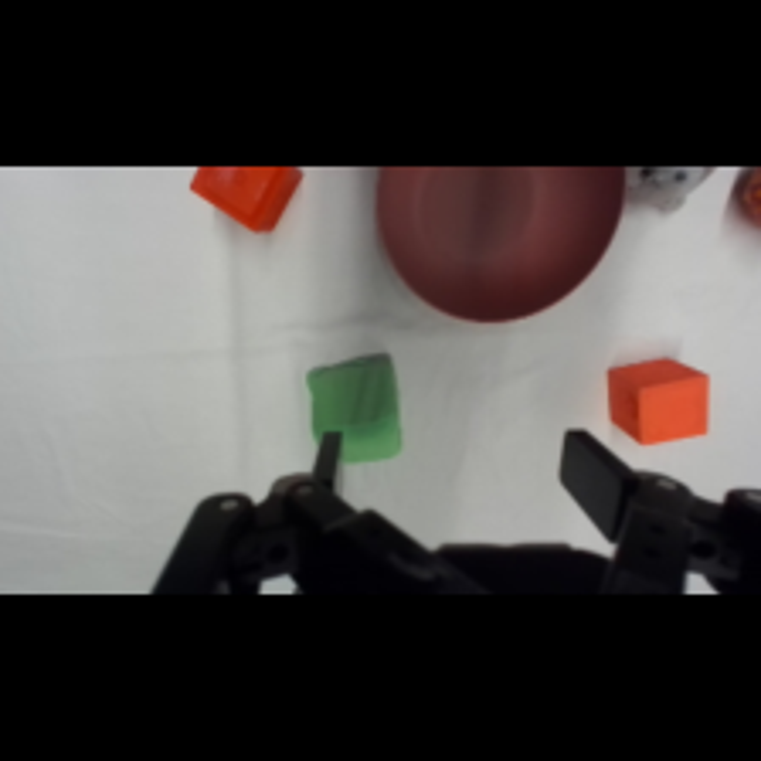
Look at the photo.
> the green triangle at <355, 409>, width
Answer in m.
The green triangle at <355, 409>: about 0.073m.
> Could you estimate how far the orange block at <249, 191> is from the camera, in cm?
Close to 29.7cm.
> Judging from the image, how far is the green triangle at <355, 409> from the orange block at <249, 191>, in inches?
I get 7.5in.
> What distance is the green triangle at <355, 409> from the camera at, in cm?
I'd estimate 36.6cm.
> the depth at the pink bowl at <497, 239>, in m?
Somewhere near 0.349m.
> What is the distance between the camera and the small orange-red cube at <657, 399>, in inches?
Estimated at 13.5in.
